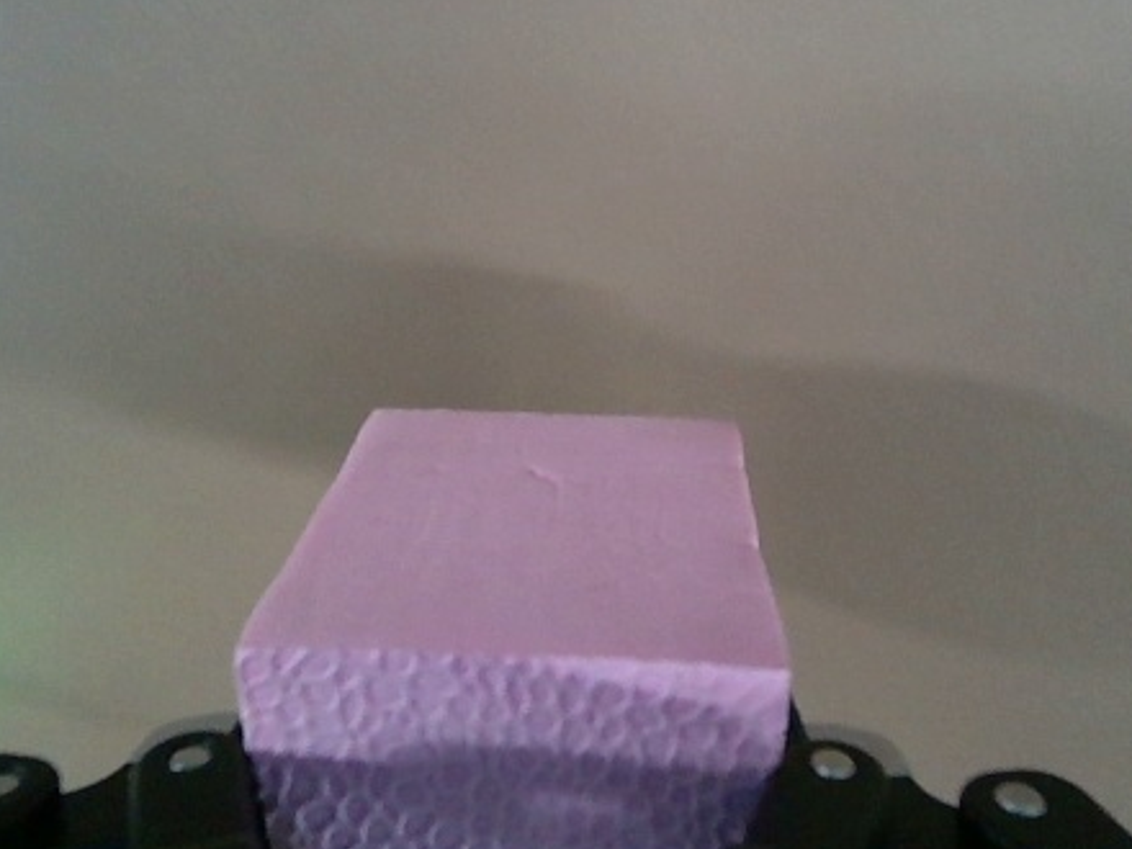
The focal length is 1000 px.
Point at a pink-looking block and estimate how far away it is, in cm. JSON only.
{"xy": [510, 662], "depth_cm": 10.1}
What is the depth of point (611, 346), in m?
0.248
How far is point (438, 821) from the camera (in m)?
0.108
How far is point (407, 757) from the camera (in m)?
0.105
